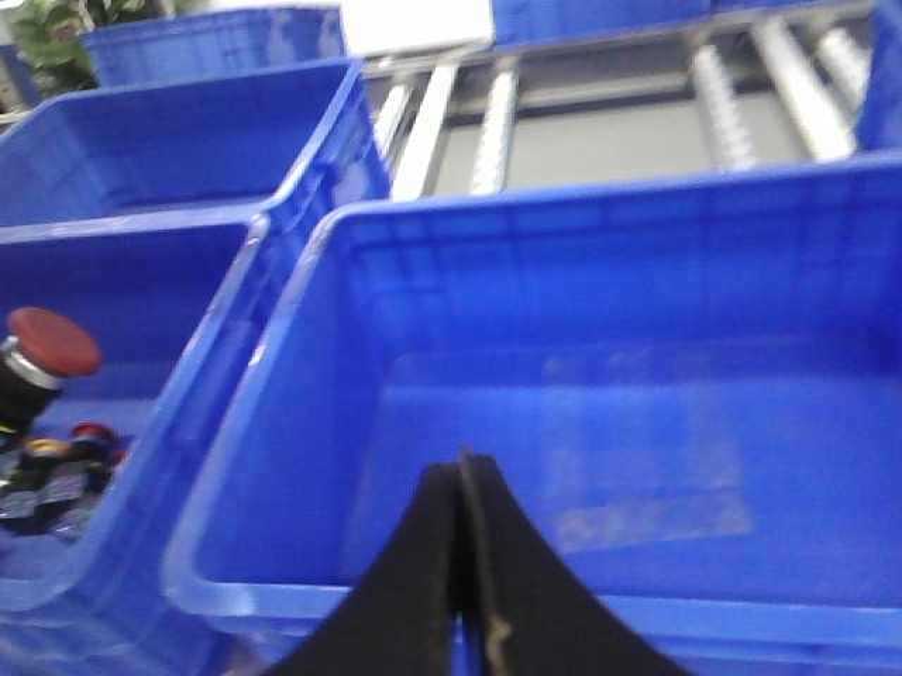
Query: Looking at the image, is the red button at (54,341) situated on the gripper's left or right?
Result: left
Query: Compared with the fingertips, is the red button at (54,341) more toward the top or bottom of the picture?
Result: top
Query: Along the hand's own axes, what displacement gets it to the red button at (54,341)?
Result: left 0.162 m, down 0.035 m and forward 0.161 m
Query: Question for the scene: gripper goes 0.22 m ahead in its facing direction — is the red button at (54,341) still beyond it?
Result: no
